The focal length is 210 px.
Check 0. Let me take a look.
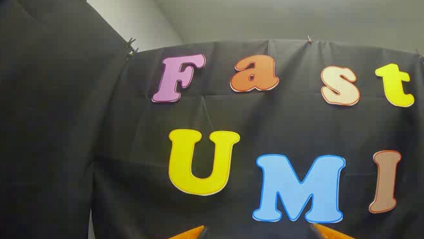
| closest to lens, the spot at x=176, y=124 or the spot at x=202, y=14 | the spot at x=176, y=124 |
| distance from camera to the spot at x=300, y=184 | 66.9cm |
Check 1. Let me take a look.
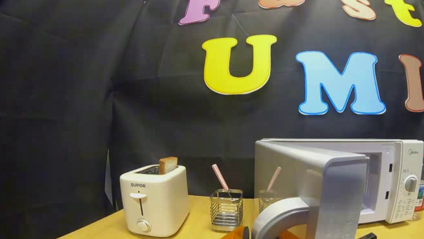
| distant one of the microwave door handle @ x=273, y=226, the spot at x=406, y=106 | the spot at x=406, y=106 |
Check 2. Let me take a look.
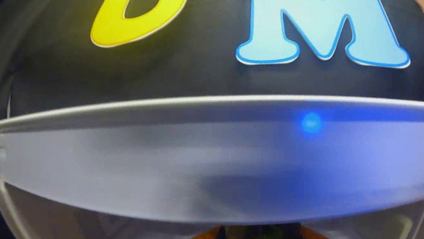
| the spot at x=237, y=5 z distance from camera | 36.0cm |
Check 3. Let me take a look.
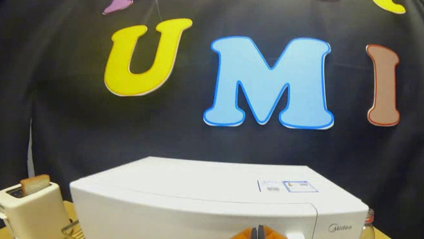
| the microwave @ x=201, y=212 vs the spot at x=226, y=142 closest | the microwave @ x=201, y=212 |
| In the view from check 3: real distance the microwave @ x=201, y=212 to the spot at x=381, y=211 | 61.3cm |
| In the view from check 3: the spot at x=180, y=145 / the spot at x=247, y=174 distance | 25.7cm |
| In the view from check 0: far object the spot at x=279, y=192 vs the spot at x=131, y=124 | the spot at x=131, y=124 |
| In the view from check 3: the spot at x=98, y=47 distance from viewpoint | 67.9cm |
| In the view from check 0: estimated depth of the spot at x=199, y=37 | 263.5cm |
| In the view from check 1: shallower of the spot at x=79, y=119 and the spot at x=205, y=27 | the spot at x=79, y=119 |
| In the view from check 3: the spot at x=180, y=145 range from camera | 56.9cm |
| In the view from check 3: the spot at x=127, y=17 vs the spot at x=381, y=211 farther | the spot at x=127, y=17 |
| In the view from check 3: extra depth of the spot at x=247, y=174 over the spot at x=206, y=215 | 16.8cm |
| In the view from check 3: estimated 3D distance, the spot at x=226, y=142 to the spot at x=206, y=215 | 35.2cm |
